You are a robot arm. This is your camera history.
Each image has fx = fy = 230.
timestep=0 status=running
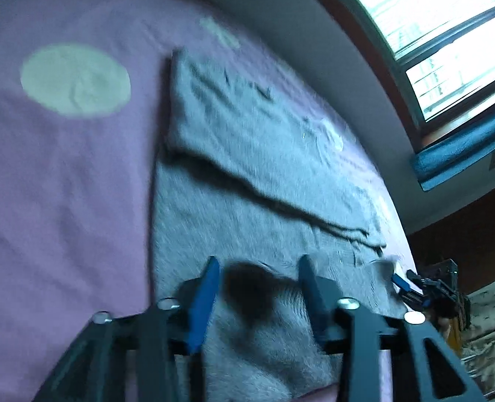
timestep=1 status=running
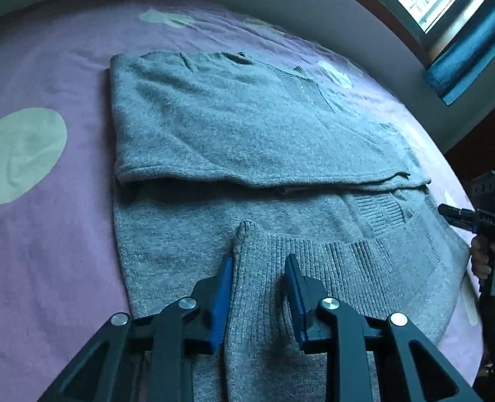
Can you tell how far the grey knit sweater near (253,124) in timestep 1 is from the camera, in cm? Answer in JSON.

{"result_cm": 18.3}

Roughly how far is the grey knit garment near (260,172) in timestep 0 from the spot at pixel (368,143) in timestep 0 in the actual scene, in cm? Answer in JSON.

{"result_cm": 99.3}

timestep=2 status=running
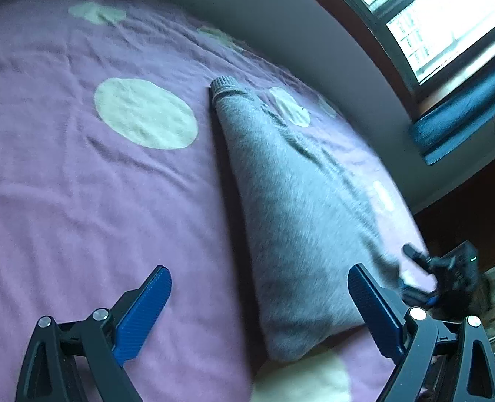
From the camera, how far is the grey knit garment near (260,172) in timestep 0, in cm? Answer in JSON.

{"result_cm": 22.2}

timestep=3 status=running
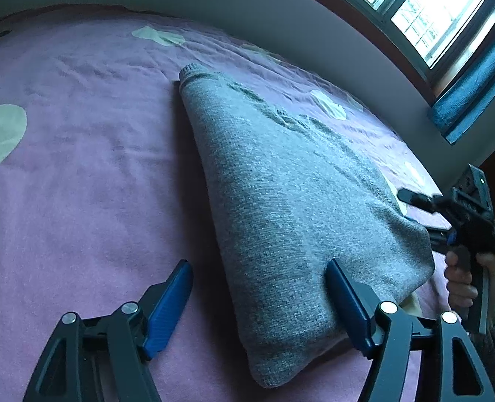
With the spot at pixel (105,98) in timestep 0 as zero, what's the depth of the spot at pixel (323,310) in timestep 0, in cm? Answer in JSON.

{"result_cm": -6.0}

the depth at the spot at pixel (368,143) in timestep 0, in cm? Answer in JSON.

{"result_cm": 98.5}

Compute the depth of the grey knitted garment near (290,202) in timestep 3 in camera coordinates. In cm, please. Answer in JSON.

{"result_cm": 11.9}

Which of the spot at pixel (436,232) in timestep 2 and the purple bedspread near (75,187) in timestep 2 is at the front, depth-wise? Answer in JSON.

{"result": "purple bedspread near (75,187) in timestep 2"}

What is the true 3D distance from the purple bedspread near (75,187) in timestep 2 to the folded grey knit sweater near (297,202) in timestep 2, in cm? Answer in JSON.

{"result_cm": 14.5}

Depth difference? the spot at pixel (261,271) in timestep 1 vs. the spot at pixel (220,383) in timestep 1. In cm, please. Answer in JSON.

{"result_cm": 4.2}

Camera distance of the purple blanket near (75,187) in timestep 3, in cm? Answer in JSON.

{"result_cm": 10.9}

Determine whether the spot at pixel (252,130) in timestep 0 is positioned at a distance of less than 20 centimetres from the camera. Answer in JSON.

{"result": false}

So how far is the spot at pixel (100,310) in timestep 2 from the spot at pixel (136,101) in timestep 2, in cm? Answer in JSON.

{"result_cm": 16.8}

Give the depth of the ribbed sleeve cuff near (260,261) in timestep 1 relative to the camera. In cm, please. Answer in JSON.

{"result_cm": 12.5}

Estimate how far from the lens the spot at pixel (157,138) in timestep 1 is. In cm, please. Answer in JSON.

{"result_cm": 13.2}

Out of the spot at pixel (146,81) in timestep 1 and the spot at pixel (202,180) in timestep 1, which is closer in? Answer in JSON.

{"result": "spot at pixel (202,180) in timestep 1"}

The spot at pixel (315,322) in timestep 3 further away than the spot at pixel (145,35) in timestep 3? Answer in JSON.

{"result": false}

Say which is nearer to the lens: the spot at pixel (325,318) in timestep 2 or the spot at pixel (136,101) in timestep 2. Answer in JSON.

{"result": "spot at pixel (325,318) in timestep 2"}

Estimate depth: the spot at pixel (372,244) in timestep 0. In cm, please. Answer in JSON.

{"result_cm": 38.1}

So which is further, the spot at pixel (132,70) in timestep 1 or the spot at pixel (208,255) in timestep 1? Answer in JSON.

{"result": "spot at pixel (132,70) in timestep 1"}

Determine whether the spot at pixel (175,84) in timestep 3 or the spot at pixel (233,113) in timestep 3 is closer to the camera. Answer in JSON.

{"result": "spot at pixel (233,113) in timestep 3"}

